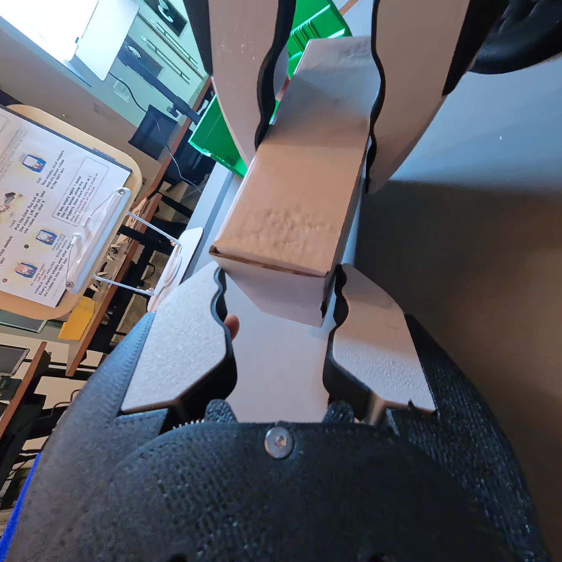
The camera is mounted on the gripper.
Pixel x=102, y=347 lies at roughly 1.5 meters from the camera.
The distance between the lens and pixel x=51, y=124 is 0.4 meters.
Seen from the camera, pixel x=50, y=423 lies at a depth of 1.8 meters.
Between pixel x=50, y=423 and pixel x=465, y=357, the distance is 2.8 meters.
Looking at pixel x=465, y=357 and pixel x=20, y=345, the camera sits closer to pixel x=465, y=357.
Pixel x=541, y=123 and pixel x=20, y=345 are 4.5 meters apart.
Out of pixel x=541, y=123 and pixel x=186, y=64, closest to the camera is pixel x=541, y=123.
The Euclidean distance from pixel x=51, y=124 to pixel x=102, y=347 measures 1.5 meters.
